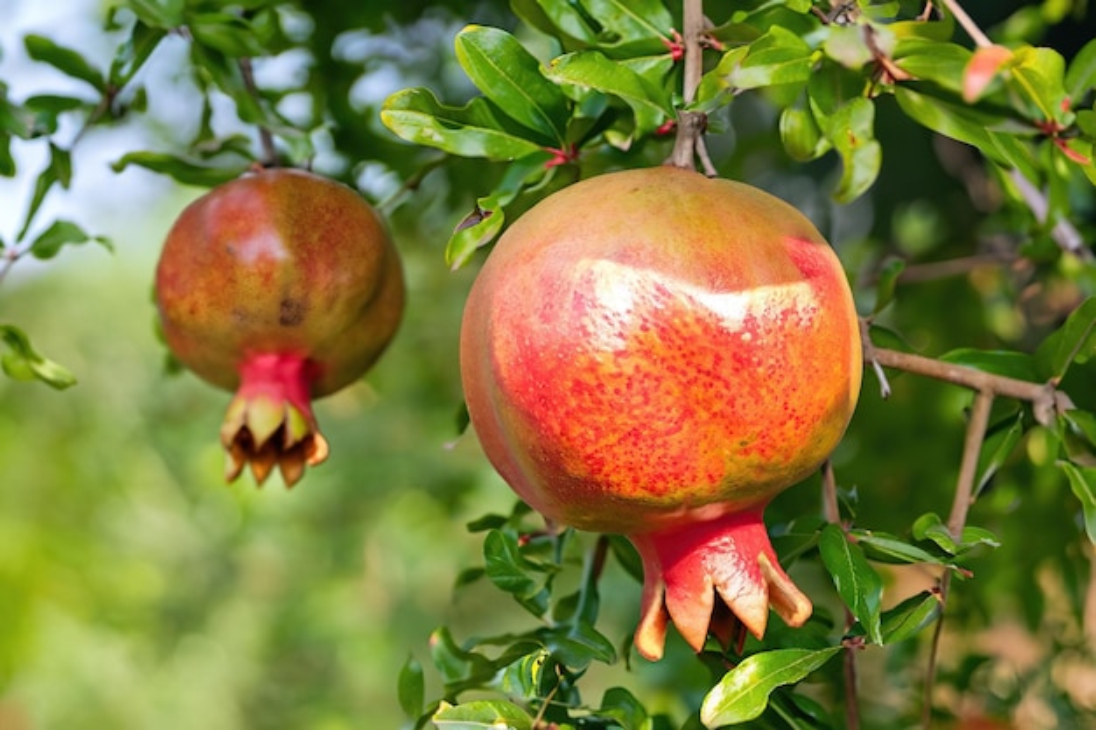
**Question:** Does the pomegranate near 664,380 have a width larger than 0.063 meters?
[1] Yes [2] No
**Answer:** 1

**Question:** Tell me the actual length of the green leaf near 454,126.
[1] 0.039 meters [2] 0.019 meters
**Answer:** 1

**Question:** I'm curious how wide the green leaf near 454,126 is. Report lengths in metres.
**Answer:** 0.014 meters

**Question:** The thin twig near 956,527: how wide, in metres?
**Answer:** 0.004 meters

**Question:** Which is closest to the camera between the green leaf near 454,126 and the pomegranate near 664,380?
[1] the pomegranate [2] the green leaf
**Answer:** 1

